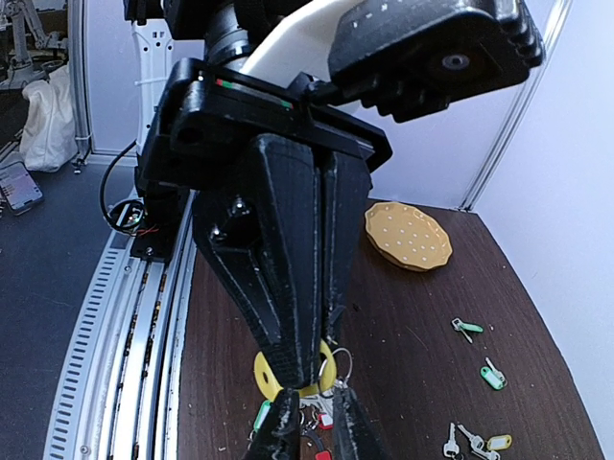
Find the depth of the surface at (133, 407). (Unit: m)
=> 0.305 metres
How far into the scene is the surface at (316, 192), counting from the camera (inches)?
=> 4.3 inches
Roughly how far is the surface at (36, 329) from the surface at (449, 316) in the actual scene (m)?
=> 0.654 metres
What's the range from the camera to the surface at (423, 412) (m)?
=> 0.383 metres
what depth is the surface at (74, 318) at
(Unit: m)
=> 0.357 metres
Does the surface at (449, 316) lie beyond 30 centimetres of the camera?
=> Yes
